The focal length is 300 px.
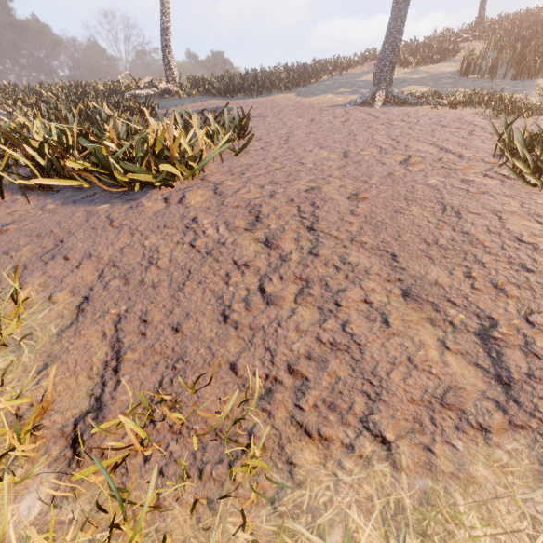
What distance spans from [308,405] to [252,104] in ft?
52.2

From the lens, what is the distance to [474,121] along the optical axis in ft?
27.0

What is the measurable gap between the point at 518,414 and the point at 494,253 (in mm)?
1727

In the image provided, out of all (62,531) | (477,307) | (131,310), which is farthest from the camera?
(131,310)

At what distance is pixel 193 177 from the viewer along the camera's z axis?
5.20 m

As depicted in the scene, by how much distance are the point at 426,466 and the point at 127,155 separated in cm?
548

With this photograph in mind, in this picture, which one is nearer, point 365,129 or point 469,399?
point 469,399

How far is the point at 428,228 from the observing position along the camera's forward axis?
3440 mm

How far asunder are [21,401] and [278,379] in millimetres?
1854

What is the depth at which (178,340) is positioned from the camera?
2661 mm

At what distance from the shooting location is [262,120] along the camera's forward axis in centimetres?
1105

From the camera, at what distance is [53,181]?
15.4 feet

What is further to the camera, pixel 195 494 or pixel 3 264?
pixel 3 264

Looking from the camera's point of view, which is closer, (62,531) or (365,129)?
(62,531)

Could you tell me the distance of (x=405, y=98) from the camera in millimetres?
10987

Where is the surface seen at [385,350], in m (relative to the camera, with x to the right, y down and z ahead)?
(0.91, 0.63, 2.33)

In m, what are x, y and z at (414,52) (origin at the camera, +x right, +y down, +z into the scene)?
(10.20, -15.58, 21.45)

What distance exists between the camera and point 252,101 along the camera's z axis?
16130 mm

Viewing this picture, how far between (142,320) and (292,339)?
146 cm

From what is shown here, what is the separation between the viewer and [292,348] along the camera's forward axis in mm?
2455

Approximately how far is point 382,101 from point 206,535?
13.9m

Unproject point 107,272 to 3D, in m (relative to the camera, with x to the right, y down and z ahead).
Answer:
(-1.87, 0.02, 3.48)

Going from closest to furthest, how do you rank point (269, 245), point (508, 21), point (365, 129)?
point (269, 245) → point (365, 129) → point (508, 21)
